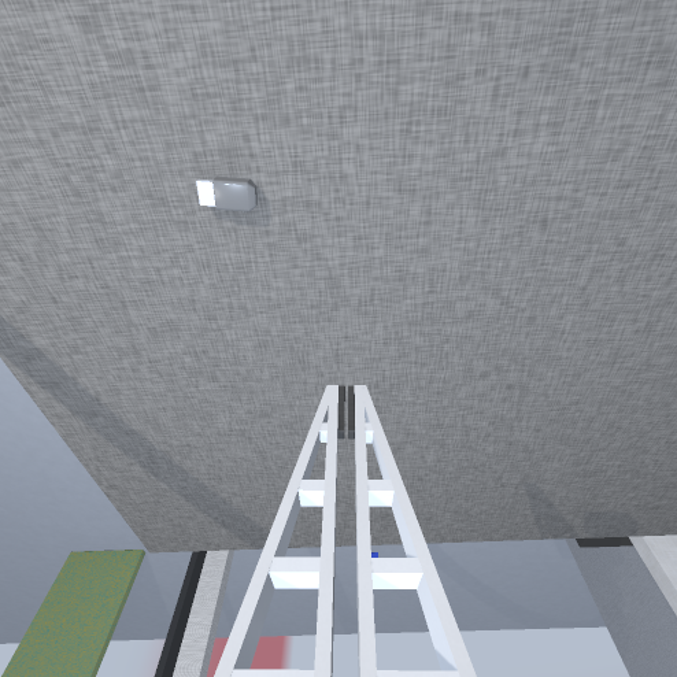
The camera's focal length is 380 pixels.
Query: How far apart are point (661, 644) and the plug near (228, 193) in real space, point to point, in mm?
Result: 2166
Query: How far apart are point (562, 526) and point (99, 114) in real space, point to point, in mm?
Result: 937
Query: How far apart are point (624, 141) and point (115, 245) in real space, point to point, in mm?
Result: 496
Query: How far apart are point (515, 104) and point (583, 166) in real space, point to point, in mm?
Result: 89
